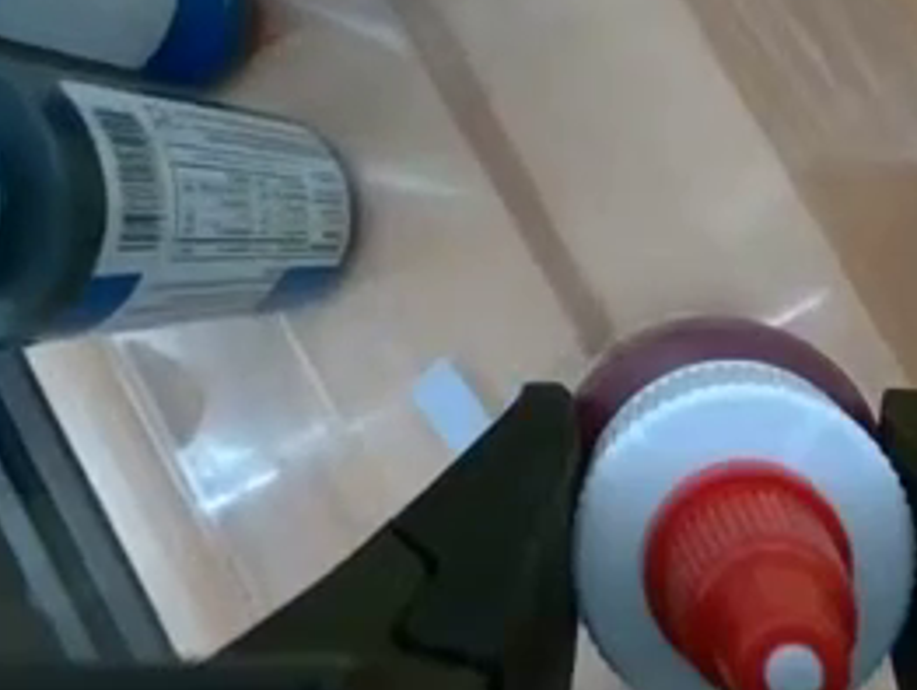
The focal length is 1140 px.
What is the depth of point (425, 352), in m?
0.20
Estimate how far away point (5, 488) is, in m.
0.21
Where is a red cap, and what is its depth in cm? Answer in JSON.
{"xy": [750, 593], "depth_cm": 7.1}
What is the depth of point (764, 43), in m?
0.18
